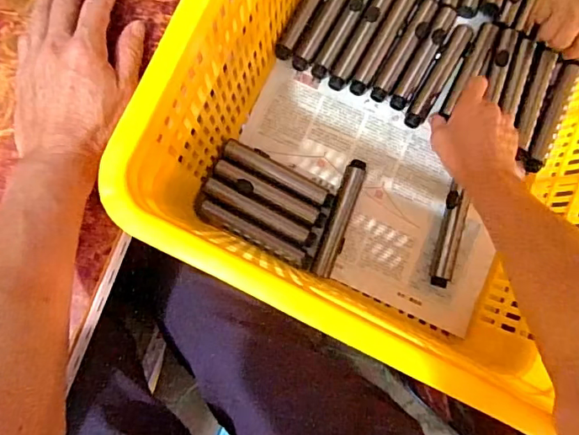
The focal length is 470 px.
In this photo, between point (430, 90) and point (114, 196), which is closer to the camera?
point (114, 196)

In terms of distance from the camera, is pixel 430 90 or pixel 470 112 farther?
pixel 430 90

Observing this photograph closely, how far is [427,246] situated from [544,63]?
28.2 centimetres

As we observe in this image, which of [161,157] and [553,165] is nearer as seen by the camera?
[161,157]

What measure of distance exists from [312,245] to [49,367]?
368 millimetres

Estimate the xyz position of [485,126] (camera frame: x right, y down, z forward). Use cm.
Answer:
(21.2, -10.1, 51.1)

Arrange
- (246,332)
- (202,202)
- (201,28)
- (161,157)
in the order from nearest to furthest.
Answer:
(201,28) → (161,157) → (246,332) → (202,202)

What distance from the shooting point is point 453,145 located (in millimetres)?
526

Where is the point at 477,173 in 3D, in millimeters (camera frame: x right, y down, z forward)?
(199, -49, 506)

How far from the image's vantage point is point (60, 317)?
0.286 metres

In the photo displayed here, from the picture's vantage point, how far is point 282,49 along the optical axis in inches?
23.45

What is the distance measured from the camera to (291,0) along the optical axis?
0.574 metres

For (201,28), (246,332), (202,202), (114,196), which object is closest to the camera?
(114,196)

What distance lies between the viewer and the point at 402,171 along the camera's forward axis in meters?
0.610

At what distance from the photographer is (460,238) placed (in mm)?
600

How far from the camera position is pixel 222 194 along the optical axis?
1.903ft

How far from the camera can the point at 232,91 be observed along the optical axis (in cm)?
51.9

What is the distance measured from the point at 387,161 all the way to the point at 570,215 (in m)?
0.210

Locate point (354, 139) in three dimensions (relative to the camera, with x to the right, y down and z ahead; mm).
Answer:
(84, -103, 607)

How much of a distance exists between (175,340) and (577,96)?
0.582 meters

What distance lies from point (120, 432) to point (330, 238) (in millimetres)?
301

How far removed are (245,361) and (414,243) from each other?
253 mm

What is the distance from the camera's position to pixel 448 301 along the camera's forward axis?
60.8 centimetres
